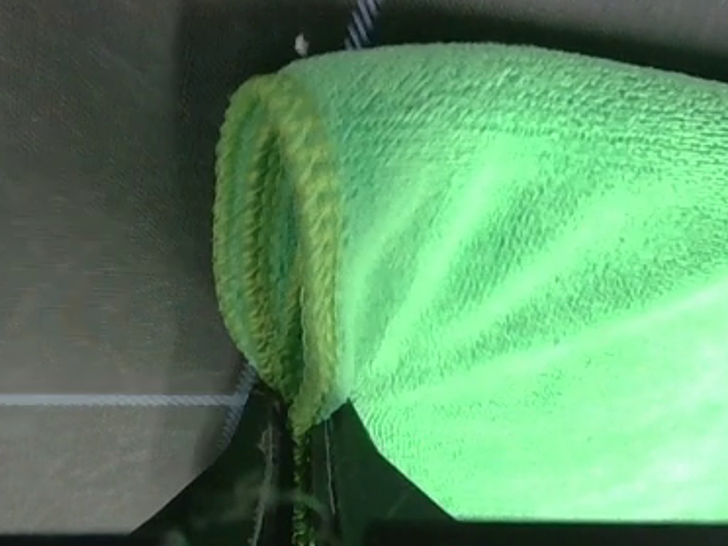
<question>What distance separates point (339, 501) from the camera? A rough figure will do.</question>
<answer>89 mm</answer>
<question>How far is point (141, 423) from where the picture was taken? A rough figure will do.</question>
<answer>151 mm</answer>
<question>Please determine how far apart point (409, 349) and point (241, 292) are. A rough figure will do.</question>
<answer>37 mm</answer>
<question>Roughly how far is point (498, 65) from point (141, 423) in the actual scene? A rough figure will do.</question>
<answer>95 mm</answer>
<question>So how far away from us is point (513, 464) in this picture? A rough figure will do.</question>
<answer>181 mm</answer>
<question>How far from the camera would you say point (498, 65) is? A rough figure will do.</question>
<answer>115 mm</answer>
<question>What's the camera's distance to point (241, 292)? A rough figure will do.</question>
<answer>123 mm</answer>
